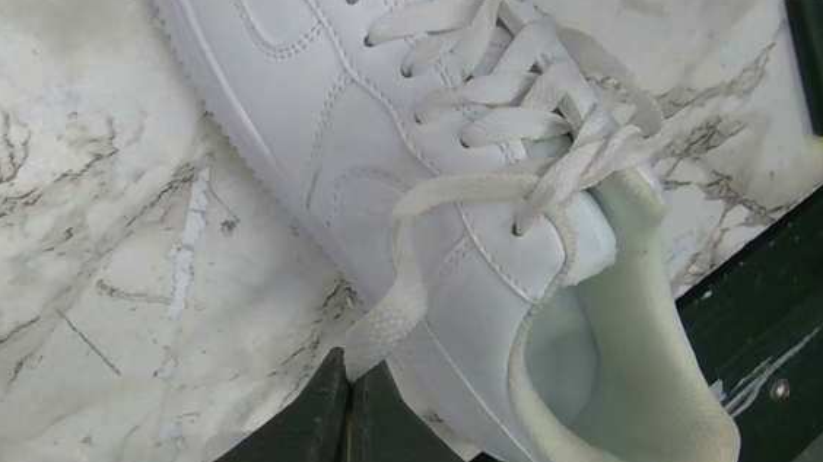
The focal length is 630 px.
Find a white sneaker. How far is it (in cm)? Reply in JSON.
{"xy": [396, 91], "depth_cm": 17.2}
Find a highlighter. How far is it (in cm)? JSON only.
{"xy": [812, 5], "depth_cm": 30.2}
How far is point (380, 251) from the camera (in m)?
0.19
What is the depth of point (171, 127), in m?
0.23
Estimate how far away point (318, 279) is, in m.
0.25
